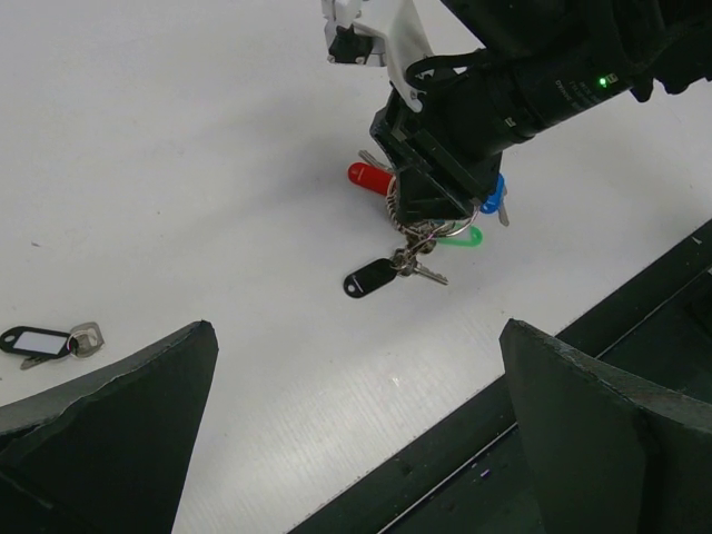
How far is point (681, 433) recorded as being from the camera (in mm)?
65

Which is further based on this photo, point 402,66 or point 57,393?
point 402,66

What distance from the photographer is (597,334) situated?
0.424m

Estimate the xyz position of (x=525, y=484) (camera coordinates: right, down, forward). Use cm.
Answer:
(12.7, 16.3, 35.5)

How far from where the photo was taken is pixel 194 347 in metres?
0.129

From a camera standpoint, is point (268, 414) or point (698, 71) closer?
point (698, 71)

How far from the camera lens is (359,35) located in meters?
0.285

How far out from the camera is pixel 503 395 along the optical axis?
15.08 inches

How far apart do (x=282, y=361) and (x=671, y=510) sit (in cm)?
31.3

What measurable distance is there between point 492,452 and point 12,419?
34.8cm

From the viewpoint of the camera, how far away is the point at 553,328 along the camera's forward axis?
0.414 m

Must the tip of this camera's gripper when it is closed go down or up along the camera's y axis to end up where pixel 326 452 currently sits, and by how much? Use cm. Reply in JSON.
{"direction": "down", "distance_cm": 11.1}

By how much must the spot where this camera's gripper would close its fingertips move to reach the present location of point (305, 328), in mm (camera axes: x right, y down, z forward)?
(-41, 28, 226)

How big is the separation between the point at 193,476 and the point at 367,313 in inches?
6.72

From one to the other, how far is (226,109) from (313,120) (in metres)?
0.081

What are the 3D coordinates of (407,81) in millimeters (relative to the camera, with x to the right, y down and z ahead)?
(32, -115, 300)

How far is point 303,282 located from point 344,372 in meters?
0.080

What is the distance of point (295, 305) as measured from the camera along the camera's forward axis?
1.253 feet

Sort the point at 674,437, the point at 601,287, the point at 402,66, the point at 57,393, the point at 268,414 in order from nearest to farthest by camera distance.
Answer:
the point at 674,437 → the point at 57,393 → the point at 402,66 → the point at 268,414 → the point at 601,287

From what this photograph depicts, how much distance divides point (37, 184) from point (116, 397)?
0.375 meters

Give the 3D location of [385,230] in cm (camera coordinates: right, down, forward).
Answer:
(2.6, -3.2, 42.7)

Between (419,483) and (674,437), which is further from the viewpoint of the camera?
(419,483)

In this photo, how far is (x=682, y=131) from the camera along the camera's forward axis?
0.558 meters

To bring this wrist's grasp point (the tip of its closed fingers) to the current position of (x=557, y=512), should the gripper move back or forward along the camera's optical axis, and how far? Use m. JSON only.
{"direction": "back", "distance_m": 0.043}

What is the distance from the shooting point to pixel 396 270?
408 millimetres

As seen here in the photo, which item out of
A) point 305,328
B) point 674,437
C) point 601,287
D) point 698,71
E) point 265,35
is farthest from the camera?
point 265,35

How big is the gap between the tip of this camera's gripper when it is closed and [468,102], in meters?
0.202
